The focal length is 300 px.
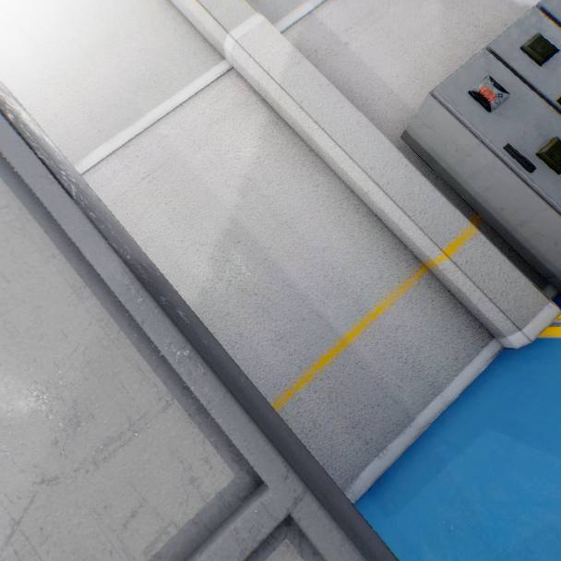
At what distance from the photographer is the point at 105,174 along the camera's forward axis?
299 cm

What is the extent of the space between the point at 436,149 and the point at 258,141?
5.78ft

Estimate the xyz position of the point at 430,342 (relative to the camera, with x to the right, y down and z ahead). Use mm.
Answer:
(1407, 586, 2764)

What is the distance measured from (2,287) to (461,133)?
318cm

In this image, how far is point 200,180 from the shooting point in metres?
3.01

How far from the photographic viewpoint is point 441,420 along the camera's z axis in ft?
8.44

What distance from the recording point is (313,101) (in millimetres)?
2942

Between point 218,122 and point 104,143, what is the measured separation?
118cm

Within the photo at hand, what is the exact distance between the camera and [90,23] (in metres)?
3.32

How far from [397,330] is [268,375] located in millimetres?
1280

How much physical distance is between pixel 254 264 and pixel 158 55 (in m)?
2.58

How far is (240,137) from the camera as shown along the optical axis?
3.11 meters

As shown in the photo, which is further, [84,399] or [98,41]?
[98,41]

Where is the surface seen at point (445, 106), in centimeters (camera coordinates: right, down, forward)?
(140, -148, 253)

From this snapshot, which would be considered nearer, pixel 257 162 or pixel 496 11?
pixel 257 162

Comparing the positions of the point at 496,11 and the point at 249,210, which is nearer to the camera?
the point at 249,210

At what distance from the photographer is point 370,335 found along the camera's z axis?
9.07 feet

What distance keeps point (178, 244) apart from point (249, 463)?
8.41 feet

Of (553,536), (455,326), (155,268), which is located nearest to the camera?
(155,268)

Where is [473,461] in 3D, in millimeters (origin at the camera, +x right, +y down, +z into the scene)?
(1303, 1223, 1974)

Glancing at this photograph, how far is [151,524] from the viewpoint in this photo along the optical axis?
621mm

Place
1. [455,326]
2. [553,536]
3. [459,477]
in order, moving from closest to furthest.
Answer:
[553,536] < [459,477] < [455,326]

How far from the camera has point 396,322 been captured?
110 inches
